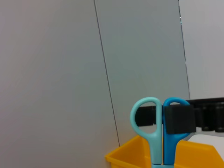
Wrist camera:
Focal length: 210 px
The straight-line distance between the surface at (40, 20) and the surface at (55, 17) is 3.2 cm.
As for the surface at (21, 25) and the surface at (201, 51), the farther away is the surface at (201, 51).
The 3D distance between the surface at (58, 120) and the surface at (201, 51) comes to 58.0 cm.
